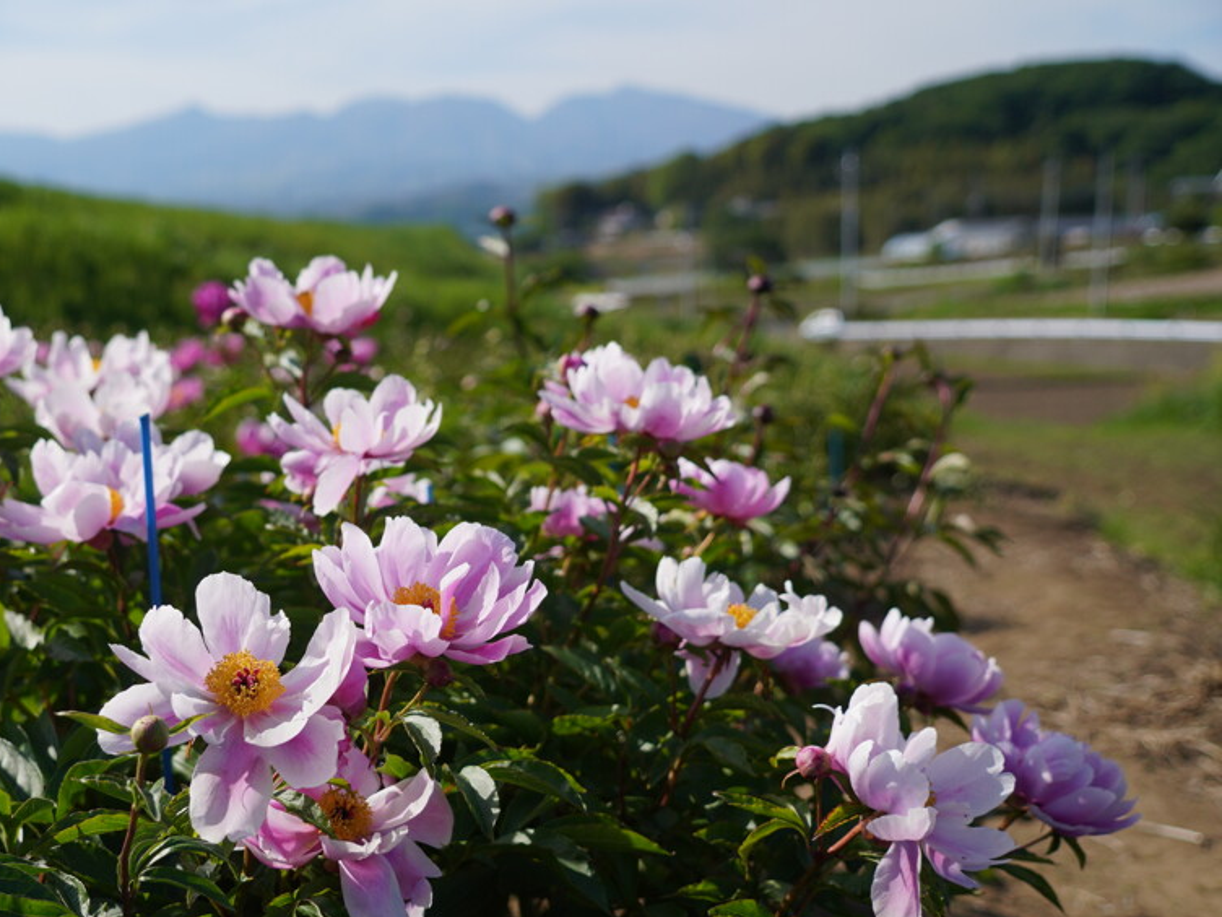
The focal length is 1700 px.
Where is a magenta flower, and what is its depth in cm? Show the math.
Location: (238, 699)
Opposite edges: (200, 582), (260, 823)
Size in the image = sqrt((260 - 200)^2 + (823 - 582)^2) = 248 px
True size: about 11.3 cm
Depth = focal length * true size / size in the image = 1700 * 11.3 / 248 = 77.5 cm
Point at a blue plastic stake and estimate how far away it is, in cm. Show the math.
Location: (153, 553)
Opposite edges: (145, 413), (173, 792)
Size in the image = sqrt((173 - 145)^2 + (792 - 413)^2) = 380 px
True size: about 21.0 cm
Depth = focal length * true size / size in the image = 1700 * 21.0 / 380 = 93.9 cm
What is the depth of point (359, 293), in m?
1.11
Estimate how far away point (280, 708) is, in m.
0.77
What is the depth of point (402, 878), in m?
0.82
